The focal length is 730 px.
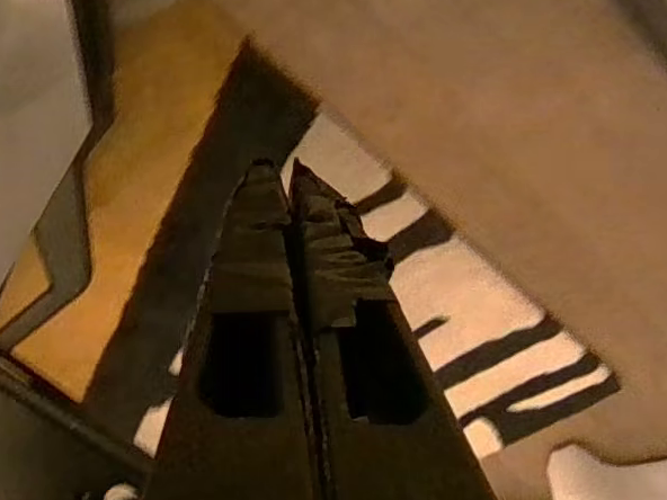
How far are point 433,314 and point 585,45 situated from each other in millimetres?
320

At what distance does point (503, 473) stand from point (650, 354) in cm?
26.6

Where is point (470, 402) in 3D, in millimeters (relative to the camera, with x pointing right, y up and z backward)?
(161, -185, -923)

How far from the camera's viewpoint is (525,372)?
0.885m

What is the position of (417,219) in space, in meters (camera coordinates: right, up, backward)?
(0.079, 0.031, -0.738)

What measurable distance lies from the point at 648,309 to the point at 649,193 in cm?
15.5

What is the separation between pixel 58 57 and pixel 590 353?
0.698m

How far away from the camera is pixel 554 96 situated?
661mm

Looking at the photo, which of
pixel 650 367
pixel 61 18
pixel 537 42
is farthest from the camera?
pixel 650 367

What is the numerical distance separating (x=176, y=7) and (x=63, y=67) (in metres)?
0.244

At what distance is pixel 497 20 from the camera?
0.615m

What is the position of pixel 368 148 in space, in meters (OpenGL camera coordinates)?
(0.030, 0.095, -0.683)

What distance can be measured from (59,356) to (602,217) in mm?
623

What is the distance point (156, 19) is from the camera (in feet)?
1.942

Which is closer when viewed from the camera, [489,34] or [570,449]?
[489,34]

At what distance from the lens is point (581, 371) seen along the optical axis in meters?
0.886

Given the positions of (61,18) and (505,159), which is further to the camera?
(505,159)

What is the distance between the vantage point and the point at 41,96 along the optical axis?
0.376 m

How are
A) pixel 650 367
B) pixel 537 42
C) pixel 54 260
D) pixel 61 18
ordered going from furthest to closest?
pixel 650 367, pixel 537 42, pixel 54 260, pixel 61 18

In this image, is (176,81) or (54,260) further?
(176,81)

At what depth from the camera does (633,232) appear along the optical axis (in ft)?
2.493

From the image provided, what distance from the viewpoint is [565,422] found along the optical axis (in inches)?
37.25

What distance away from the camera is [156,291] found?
790mm
